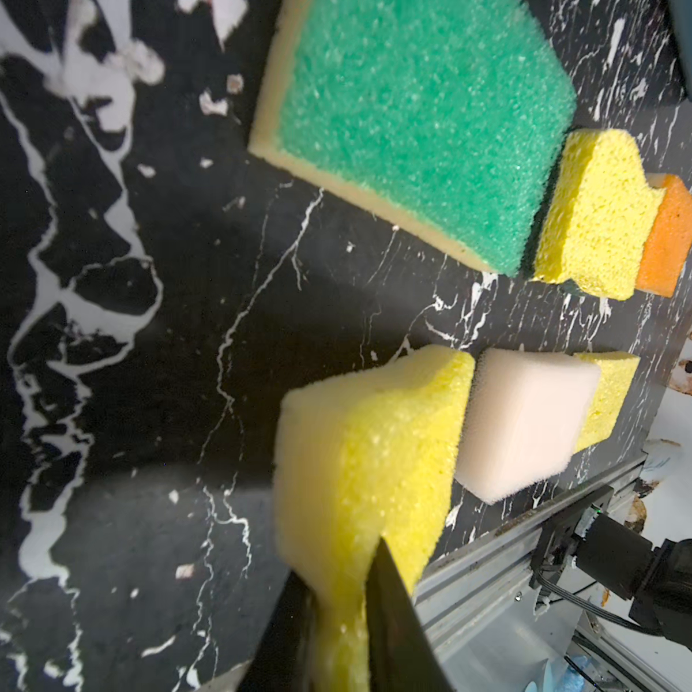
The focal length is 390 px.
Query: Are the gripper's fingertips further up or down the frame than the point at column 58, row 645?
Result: Up
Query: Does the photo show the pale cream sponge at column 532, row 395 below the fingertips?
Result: No
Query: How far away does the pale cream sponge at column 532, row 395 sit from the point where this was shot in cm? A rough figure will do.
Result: Roughly 20 cm
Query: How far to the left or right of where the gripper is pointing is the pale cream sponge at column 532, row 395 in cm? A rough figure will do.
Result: Right: 10 cm
